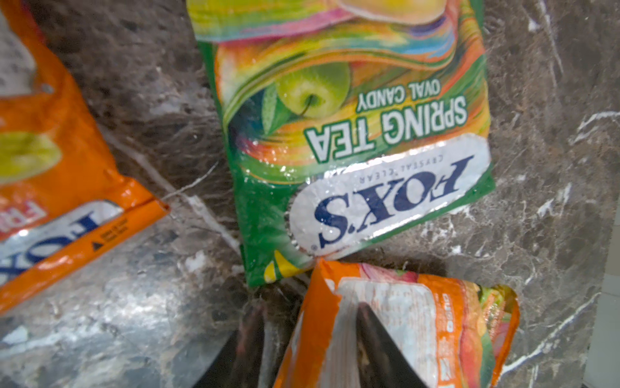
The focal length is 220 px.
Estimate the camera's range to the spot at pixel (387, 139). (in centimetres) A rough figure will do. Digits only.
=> 8
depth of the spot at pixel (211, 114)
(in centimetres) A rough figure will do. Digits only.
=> 9
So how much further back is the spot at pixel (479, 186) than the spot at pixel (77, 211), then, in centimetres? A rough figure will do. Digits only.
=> 5
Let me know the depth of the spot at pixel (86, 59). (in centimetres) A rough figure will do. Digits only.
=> 7
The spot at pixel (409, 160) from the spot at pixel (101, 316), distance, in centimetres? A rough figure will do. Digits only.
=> 13
